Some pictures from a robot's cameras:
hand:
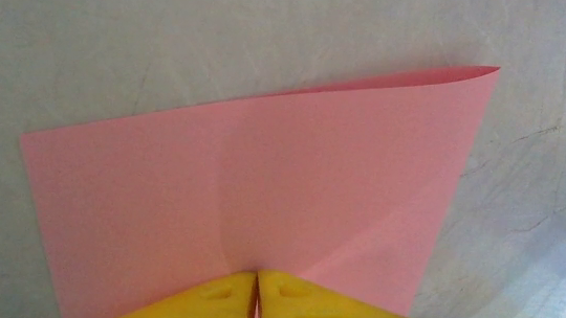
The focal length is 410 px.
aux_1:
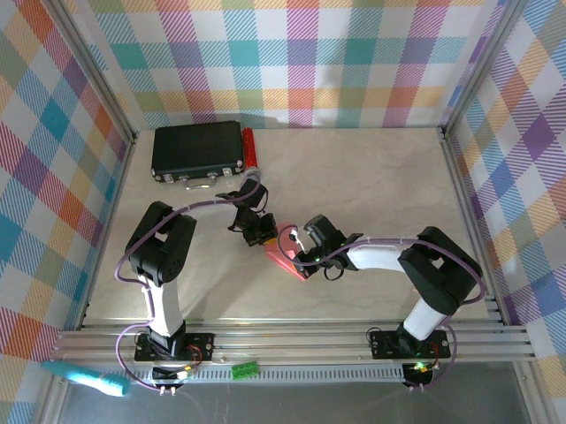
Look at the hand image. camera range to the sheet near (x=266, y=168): 7.7 cm
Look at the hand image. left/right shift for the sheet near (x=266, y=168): 0.2 cm to the right
